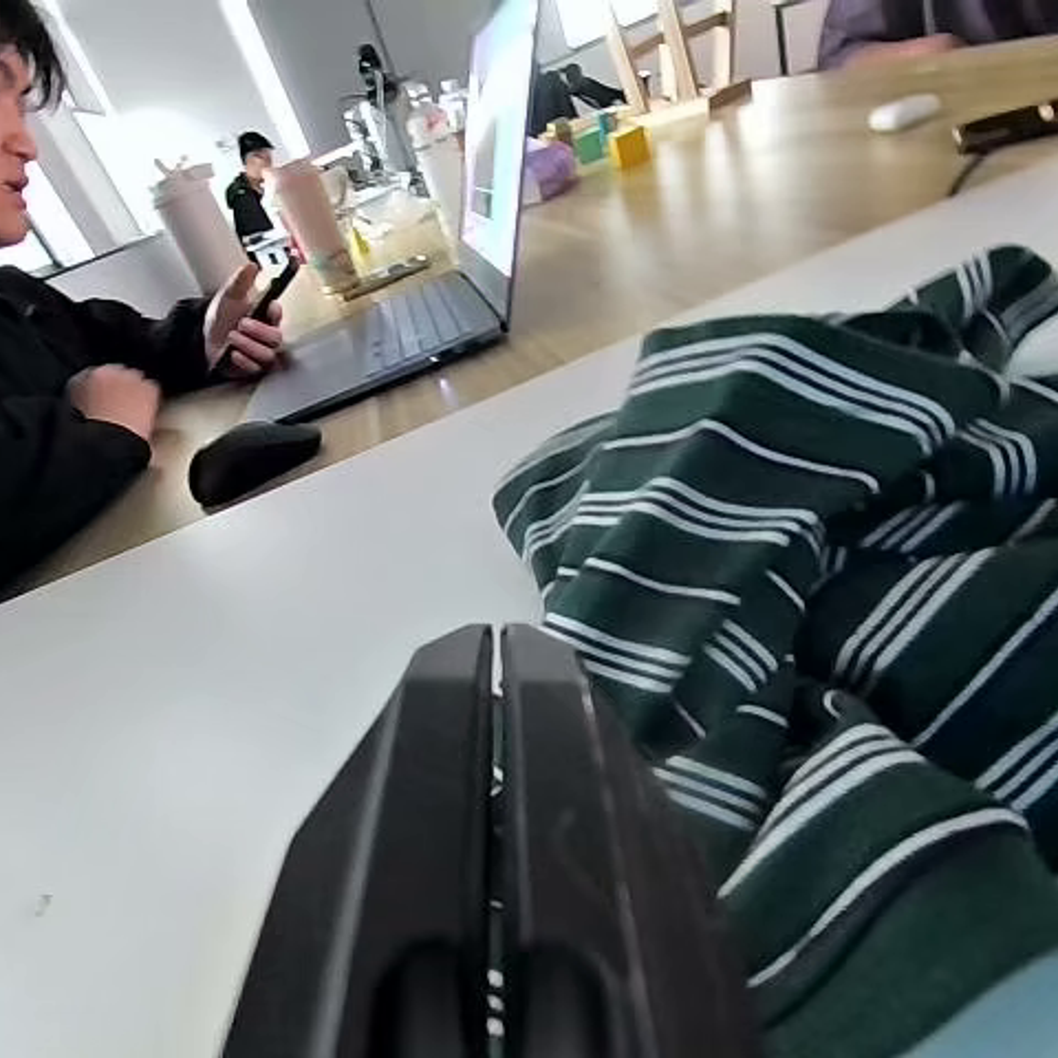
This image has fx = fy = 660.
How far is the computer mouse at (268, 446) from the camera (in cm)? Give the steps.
Physical span ≈ 8.7 cm
Endpoints: (190, 485), (311, 425)
Apparent span = sqrt((311 - 190)^2 + (485 - 425)^2) = 135 px
Distance from the camera = focal length * physical span / apparent span = 660 * 8.7 / 135 = 42.5 cm
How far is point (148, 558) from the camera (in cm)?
36.0
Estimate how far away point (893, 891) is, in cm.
9.5
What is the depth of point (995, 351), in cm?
19.1
